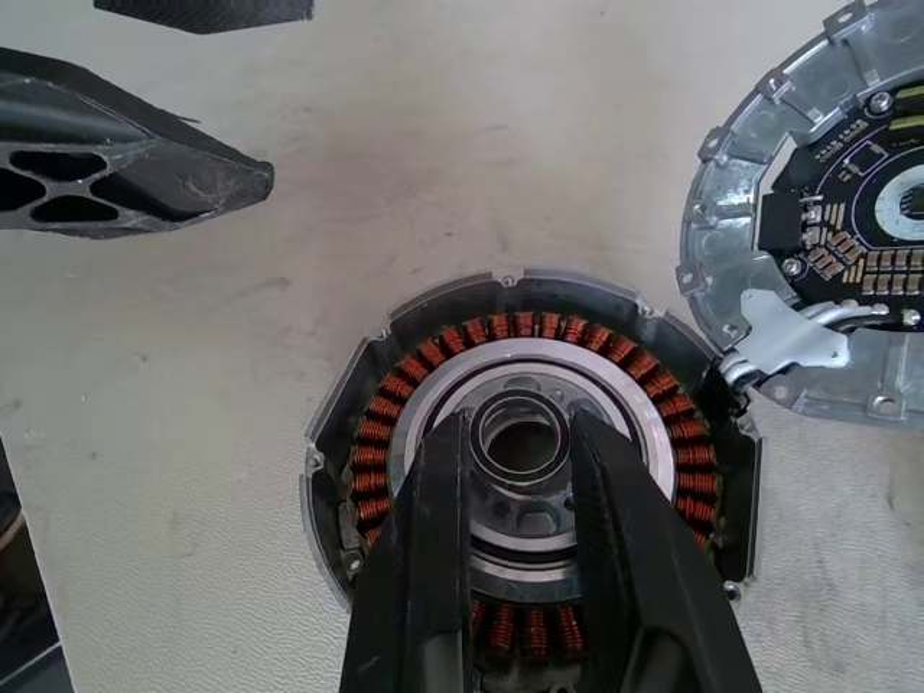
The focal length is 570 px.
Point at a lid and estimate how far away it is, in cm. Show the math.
Pixel: (800, 270)
Opposite edges: (800, 49), (800, 412)
Apparent size = 412 - 49 = 363 px
Real size ≈ 7.2 cm
Distance from the camera = focal length × real size / apparent size = 570 × 7.2 / 363 = 11.3 cm
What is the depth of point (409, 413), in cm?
10.4
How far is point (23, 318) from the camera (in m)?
0.167
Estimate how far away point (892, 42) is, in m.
0.104
